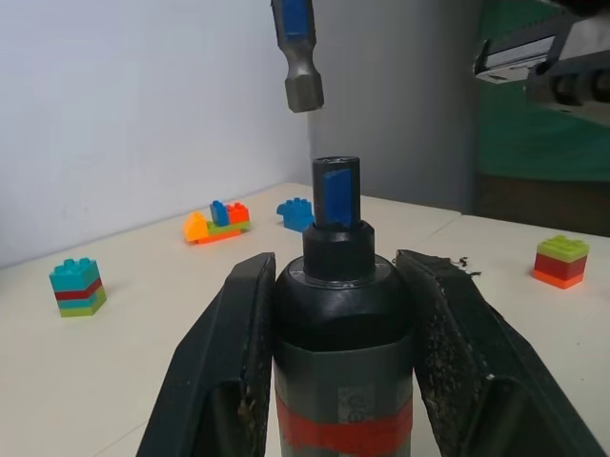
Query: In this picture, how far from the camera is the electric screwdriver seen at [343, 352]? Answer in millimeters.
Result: 77 millimeters
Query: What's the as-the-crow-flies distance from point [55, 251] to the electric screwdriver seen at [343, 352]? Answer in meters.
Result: 0.665 meters
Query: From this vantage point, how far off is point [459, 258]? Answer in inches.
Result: 18.5 inches
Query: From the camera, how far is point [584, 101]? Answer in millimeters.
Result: 109 millimeters
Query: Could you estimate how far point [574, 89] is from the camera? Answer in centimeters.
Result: 11.1 centimeters
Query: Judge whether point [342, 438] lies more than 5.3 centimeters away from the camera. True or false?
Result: True
